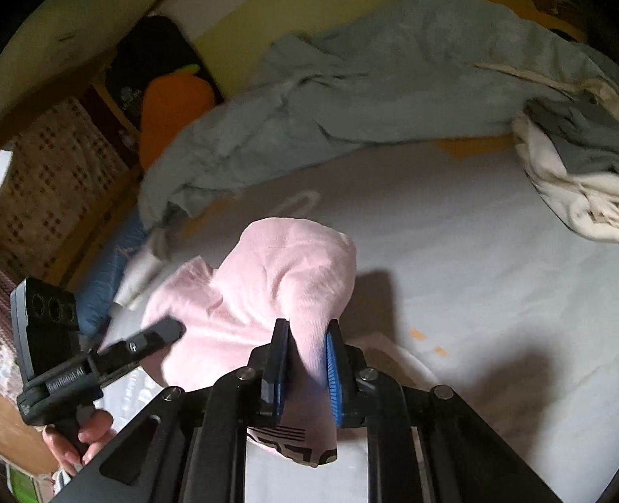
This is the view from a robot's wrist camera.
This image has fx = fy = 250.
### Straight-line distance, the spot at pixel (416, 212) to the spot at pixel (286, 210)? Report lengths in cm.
Looks like 21.8 centimetres.

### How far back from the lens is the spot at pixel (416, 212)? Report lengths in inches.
Its depth is about 10.3 inches.

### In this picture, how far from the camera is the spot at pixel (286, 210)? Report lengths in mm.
Depth: 409 millimetres.

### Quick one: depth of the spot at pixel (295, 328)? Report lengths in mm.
That's 108 millimetres.

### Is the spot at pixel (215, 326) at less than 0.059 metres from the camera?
No.

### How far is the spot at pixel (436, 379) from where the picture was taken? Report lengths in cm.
Somewhere near 14.0 centimetres.

